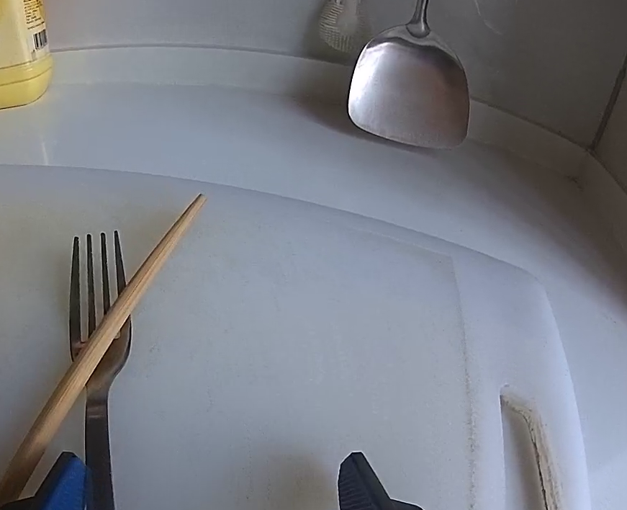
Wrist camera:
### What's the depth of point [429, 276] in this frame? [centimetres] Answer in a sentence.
It's roughly 20.3 cm from the lens.

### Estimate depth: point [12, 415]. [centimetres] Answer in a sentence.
I'd say 11.0 cm.

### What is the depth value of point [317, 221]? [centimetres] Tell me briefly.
About 21.8 cm from the camera.

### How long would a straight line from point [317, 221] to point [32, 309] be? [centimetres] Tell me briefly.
Around 13.6 cm, point to point.

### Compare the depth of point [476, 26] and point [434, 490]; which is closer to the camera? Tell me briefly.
Looks like point [434, 490].

